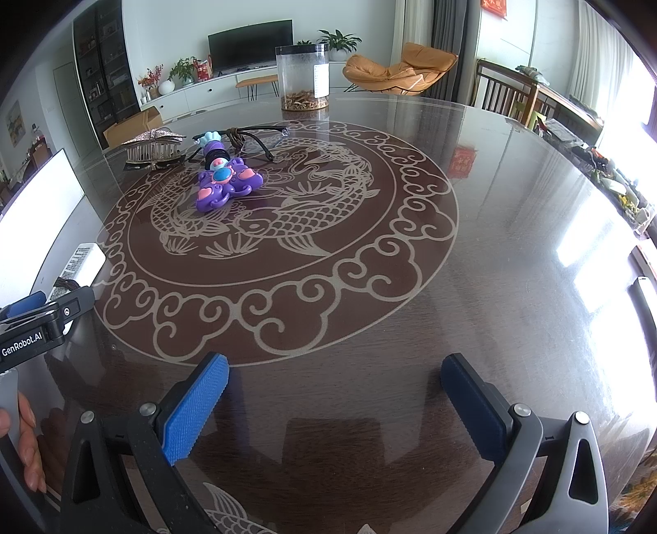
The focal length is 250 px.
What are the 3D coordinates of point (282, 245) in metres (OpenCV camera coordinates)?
(-0.032, -0.024, 0.163)

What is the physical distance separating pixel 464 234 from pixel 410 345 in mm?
102

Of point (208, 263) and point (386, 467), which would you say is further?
point (208, 263)

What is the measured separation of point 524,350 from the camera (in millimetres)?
115

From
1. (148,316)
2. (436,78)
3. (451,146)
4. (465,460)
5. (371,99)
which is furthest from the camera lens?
(436,78)

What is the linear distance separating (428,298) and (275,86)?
2761 millimetres

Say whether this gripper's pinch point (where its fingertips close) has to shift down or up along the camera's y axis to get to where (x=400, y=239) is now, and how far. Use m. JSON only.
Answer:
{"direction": "up", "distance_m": 0.065}

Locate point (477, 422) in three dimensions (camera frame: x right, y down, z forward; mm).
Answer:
(53, 51, 71)

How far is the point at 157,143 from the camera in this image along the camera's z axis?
0.726 feet

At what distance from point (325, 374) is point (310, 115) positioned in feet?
1.210

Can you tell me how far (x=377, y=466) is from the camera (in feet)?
0.289

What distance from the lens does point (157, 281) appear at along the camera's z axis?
14.6cm

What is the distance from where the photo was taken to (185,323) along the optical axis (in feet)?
0.423

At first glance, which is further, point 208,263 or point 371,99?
point 371,99

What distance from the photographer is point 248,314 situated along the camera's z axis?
13.3cm

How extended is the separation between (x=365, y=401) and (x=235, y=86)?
2943 mm

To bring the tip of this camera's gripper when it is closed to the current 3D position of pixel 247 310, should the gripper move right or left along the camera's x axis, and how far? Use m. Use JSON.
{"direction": "left", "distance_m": 0.048}

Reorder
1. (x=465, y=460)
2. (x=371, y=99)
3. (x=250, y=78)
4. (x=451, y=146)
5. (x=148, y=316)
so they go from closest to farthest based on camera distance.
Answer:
1. (x=465, y=460)
2. (x=148, y=316)
3. (x=451, y=146)
4. (x=371, y=99)
5. (x=250, y=78)

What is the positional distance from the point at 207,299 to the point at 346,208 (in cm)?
11.7

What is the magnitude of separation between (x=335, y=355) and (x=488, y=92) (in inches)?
100.21

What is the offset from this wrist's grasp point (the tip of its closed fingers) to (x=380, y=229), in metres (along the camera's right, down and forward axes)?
(0.032, -0.073, 0.042)

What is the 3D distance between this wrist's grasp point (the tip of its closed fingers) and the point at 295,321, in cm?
2.6

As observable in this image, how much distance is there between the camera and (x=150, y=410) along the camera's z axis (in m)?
0.062

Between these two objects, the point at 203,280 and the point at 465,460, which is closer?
the point at 465,460

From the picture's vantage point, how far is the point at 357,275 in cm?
14.8

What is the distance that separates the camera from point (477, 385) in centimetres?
8.1

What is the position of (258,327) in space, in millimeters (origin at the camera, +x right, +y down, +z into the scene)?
(-38, 24, 129)
